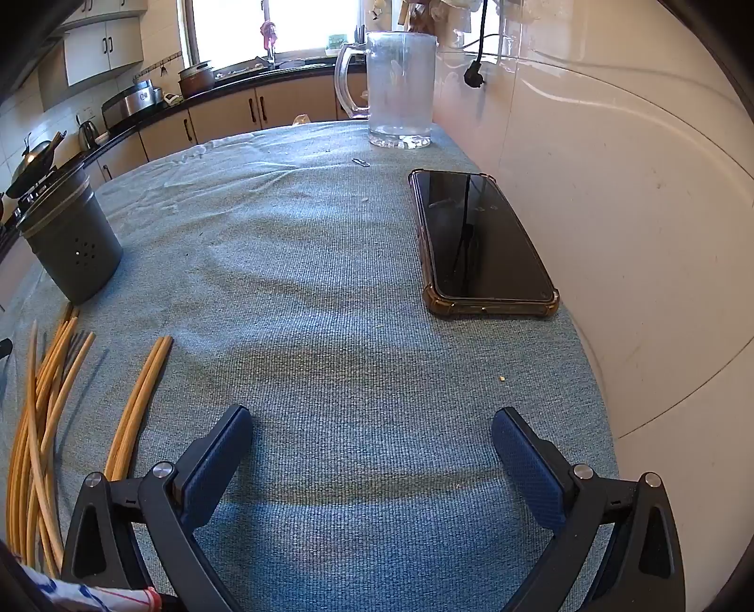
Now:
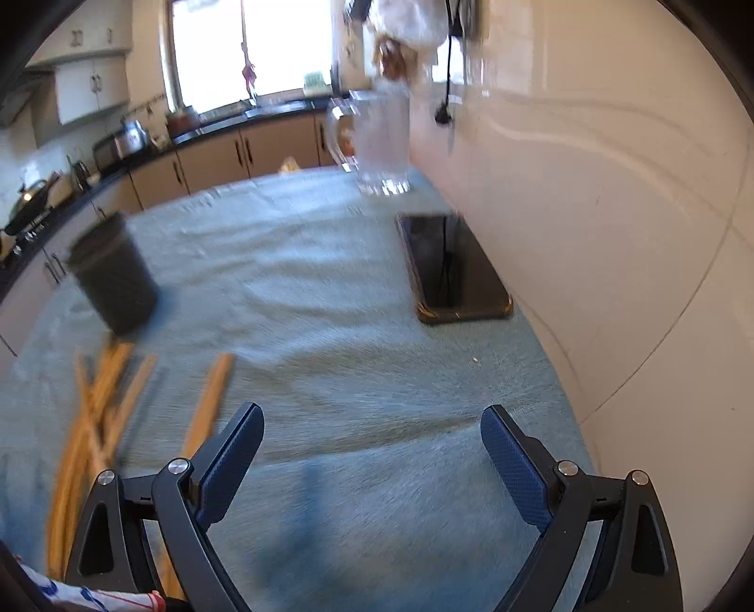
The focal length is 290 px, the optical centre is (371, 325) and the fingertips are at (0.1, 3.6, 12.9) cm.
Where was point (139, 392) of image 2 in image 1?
[76, 378]
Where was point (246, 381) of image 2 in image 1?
[180, 378]
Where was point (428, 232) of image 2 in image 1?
[447, 201]
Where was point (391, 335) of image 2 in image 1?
[384, 330]
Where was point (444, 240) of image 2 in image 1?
[465, 210]
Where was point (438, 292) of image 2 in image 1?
[453, 271]
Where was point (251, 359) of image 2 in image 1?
[191, 348]
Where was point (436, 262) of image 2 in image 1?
[453, 236]
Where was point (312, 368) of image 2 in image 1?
[264, 369]
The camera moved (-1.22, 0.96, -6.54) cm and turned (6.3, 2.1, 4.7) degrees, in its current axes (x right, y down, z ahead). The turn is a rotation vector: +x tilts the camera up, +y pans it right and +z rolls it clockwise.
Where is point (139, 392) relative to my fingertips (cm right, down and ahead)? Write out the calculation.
Same point in image 1: (76, 378)
Lens distortion: too large to triangulate
Depth ≈ 16.8 cm
Right of the camera ≈ -18.2 cm
Down from the camera ≈ 5.2 cm
From the fingertips = (right, down, depth) - fingertips = (-18.2, 5.2, 16.8) - (0.1, 3.6, 12.9) = (-18.3, 1.6, 3.9) cm
Between the fingers? no
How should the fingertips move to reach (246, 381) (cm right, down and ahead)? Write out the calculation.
Same point in image 1: (180, 378)
Lens distortion: too large to triangulate
Depth ≈ 17.8 cm
Right of the camera ≈ -8.4 cm
Down from the camera ≈ 3.7 cm
From the fingertips = (right, down, depth) - fingertips = (-8.4, 3.7, 17.8) - (0.1, 3.6, 12.9) = (-8.5, 0.1, 4.9) cm
Between the fingers? no
